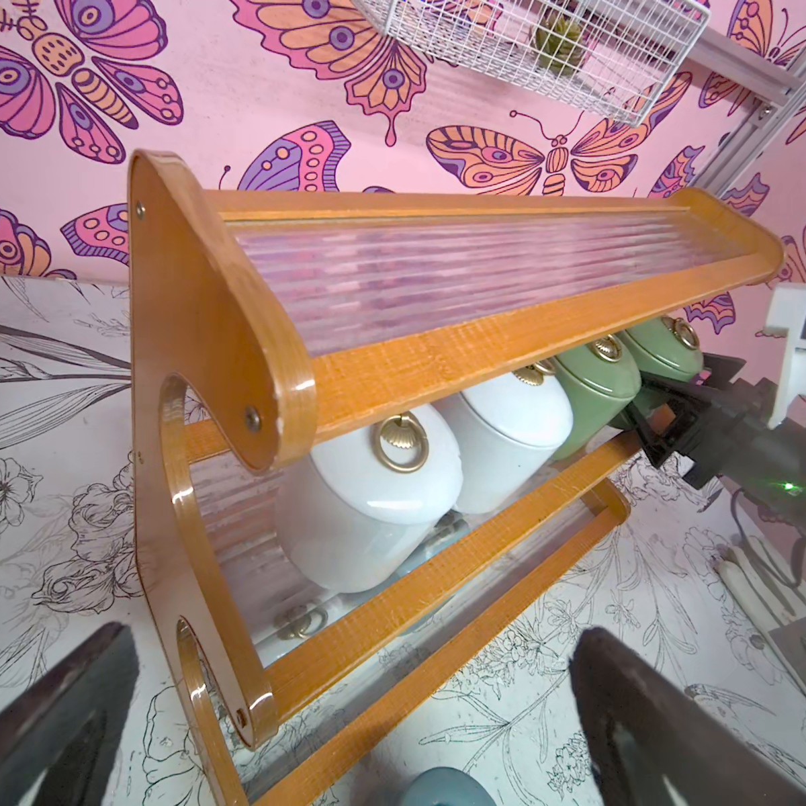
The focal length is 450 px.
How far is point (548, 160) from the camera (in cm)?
62.9
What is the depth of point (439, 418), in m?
0.212
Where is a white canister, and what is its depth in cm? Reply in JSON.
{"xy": [362, 499], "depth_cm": 17.8}
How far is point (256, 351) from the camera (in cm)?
10.2
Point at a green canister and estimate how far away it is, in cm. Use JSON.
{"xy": [600, 376], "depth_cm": 29.4}
